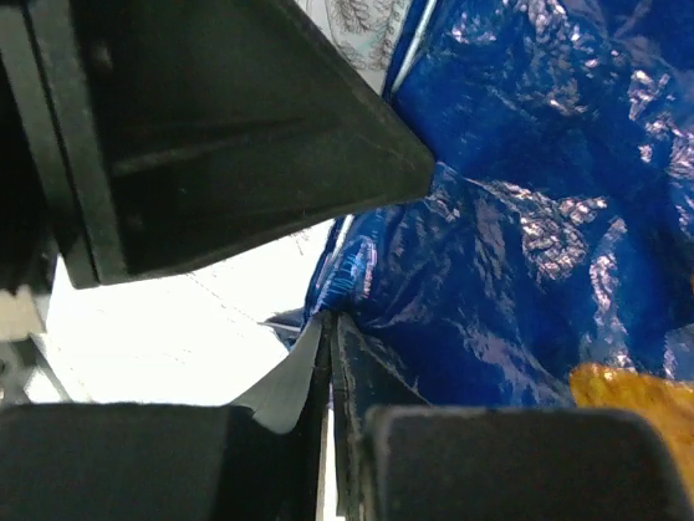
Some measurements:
pixel (124, 168) vs pixel (460, 13) farther: Pixel (460, 13).
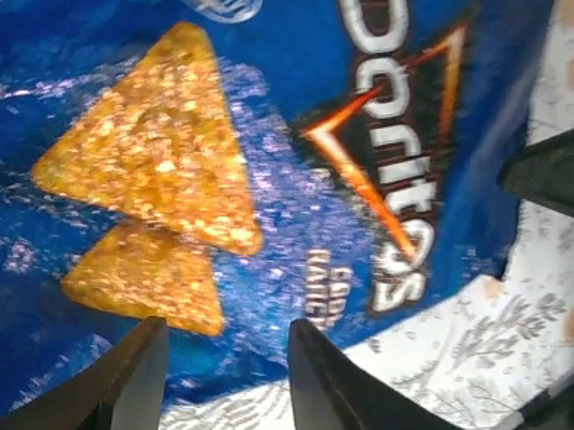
pixel (148, 81) vs pixel (319, 81) farther: Pixel (319, 81).
